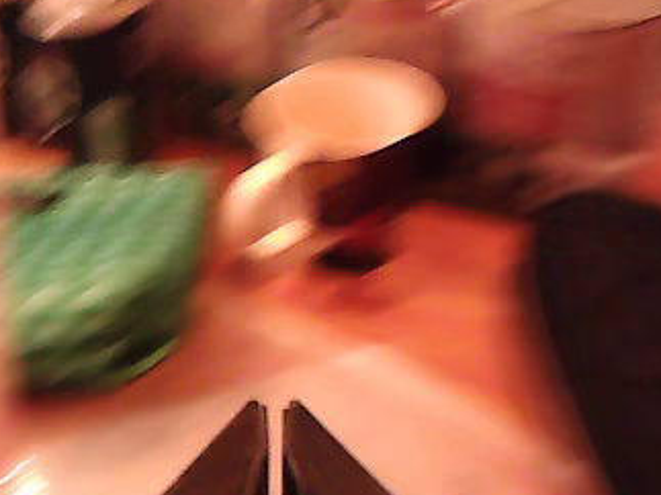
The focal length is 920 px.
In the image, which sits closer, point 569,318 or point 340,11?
point 569,318

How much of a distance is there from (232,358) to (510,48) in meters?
0.201

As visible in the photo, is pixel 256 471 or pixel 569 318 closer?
pixel 256 471

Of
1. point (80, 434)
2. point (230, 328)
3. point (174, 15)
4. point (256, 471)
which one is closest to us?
point (256, 471)

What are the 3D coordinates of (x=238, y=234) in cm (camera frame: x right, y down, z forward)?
(-4.4, -0.6, 43.9)

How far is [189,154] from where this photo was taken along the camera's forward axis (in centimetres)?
56.2

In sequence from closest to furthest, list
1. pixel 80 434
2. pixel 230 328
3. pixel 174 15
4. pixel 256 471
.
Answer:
pixel 256 471
pixel 80 434
pixel 230 328
pixel 174 15

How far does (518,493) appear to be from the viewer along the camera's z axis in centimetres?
36.9

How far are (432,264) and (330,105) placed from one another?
0.099 m

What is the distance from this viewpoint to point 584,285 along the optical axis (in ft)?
1.333

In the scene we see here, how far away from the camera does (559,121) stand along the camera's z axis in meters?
0.466

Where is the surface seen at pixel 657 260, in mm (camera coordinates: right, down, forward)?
(141, 6, 415)

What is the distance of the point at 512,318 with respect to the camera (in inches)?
17.86

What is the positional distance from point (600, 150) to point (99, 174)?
0.263 metres

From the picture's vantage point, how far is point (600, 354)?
1.237ft

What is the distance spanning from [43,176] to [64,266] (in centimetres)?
12.9

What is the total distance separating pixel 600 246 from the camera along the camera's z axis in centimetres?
42.4

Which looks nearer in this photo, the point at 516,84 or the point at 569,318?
the point at 569,318

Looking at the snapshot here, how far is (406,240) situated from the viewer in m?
0.502

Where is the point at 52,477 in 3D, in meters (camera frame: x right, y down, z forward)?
(-0.113, 0.094, 0.372)

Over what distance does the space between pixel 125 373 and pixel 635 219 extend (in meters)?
0.243

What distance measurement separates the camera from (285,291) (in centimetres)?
46.6

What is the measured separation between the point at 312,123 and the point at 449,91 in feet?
0.272
